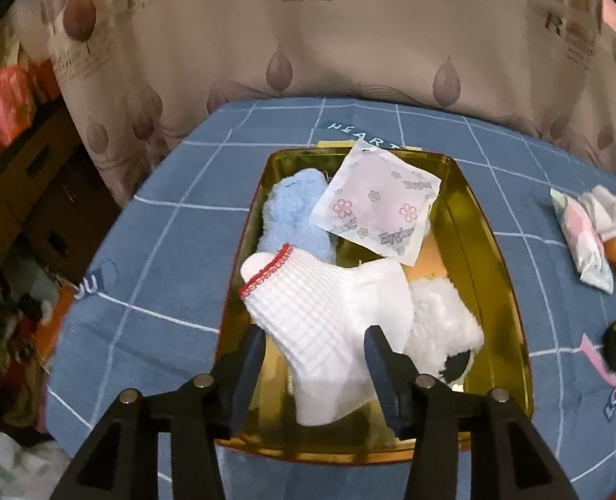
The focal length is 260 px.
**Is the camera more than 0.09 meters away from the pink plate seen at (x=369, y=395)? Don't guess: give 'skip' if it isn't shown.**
skip

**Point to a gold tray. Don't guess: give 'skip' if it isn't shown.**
(x=484, y=238)

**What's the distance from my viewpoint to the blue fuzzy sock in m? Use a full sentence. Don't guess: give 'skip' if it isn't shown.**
The distance between the camera and the blue fuzzy sock comes out to 0.192 meters.

